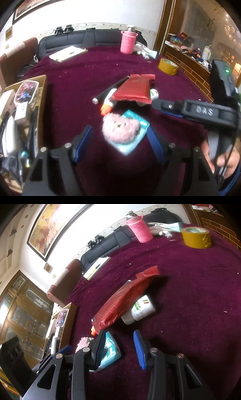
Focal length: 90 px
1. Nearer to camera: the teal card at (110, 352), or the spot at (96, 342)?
the spot at (96, 342)
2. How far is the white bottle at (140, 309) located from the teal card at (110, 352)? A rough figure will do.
9 centimetres
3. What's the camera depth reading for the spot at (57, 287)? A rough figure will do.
119 centimetres
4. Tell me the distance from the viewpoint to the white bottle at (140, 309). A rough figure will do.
15 centimetres
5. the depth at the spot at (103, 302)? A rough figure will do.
27 centimetres
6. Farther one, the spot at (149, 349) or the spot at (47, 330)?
the spot at (47, 330)
